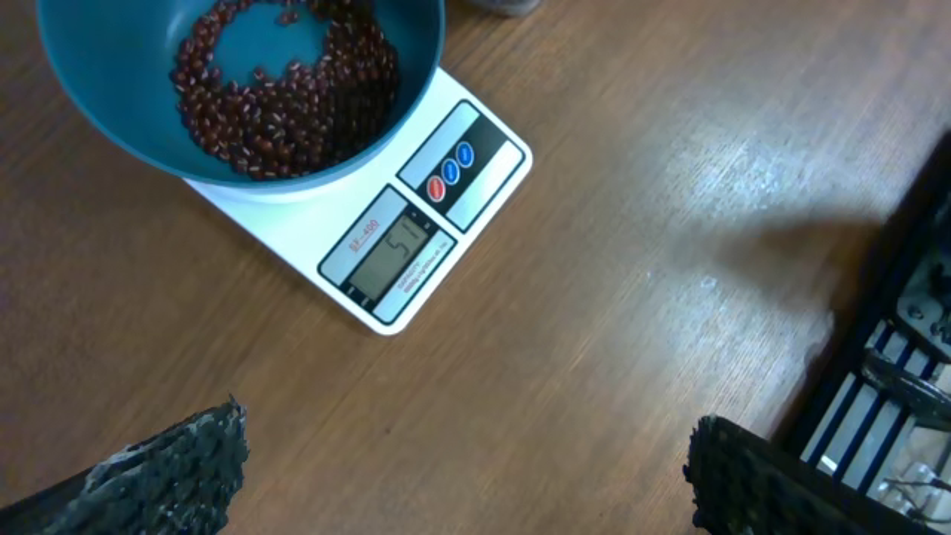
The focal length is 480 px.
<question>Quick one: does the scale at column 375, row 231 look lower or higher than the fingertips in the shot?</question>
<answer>higher</answer>
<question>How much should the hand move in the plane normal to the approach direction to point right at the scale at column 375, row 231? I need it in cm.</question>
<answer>left by 6.0; down by 3.5</answer>
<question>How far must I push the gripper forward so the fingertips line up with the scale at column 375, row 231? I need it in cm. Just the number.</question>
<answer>19.9</answer>
